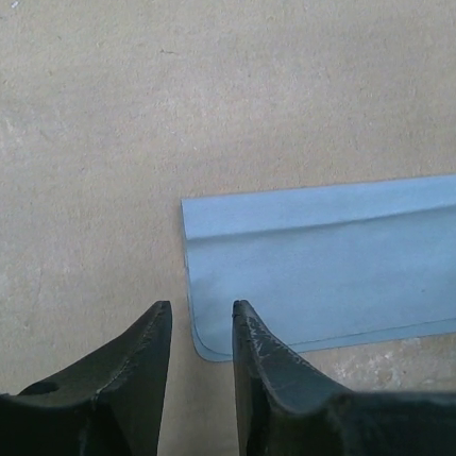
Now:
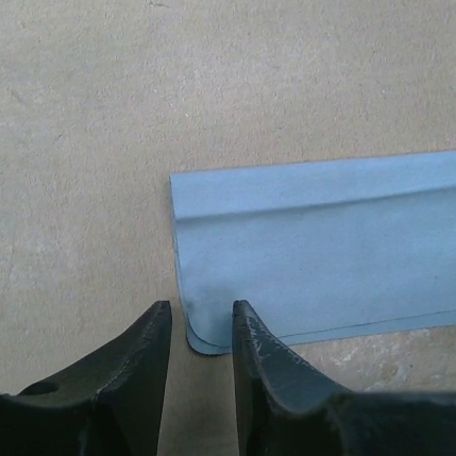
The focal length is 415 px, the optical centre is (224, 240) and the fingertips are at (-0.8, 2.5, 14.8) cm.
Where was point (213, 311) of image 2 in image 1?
[219, 322]
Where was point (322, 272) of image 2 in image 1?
[319, 287]
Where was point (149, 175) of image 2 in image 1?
[162, 202]
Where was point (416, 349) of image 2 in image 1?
[408, 356]
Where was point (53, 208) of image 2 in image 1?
[77, 234]
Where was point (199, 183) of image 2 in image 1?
[207, 207]
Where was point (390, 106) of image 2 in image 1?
[377, 137]
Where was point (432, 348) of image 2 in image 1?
[423, 355]
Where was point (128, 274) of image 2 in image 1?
[144, 292]
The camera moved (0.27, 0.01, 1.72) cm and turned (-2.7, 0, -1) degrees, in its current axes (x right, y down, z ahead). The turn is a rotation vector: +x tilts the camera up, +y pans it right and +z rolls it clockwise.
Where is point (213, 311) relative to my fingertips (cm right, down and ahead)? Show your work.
Match in image 1: (219, 322)
Lens distortion: small
Corrected for the turn = (219, 322) rotated by (2.7, 0, 1) degrees = (218, 302)
Parallax in y = 302 - 311 = -9 px, too small to triangulate
Depth ≈ 15.4 cm
Right of the camera = (x - centre x) * depth / focal length = (213 - 224) * 15.4 / 415 = -0.4 cm
Down from the camera = (y - centre y) * depth / focal length = (311 - 240) * 15.4 / 415 = 2.6 cm
From the fingertips = (right, down, depth) - fingertips = (-0.4, 2.6, 15.4) - (-0.8, 2.5, 14.8) = (0.4, 0.1, 0.6) cm
Between the fingers? yes
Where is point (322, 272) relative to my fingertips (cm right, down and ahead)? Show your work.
Match in image 1: (319, 287)
Lens distortion: small
Corrected for the turn = (319, 287) rotated by (2.7, 0, 1) degrees = (318, 269)
Parallax in x = 318 - 322 = -4 px, too small to triangulate
Depth ≈ 16.0 cm
Right of the camera = (x - centre x) * depth / focal length = (322 - 224) * 16.0 / 415 = 3.8 cm
Down from the camera = (y - centre y) * depth / focal length = (272 - 240) * 16.0 / 415 = 1.2 cm
From the fingertips = (right, down, depth) - fingertips = (3.8, 1.2, 16.0) - (-0.8, 2.5, 14.8) = (4.6, -1.3, 1.2) cm
Between the fingers? no
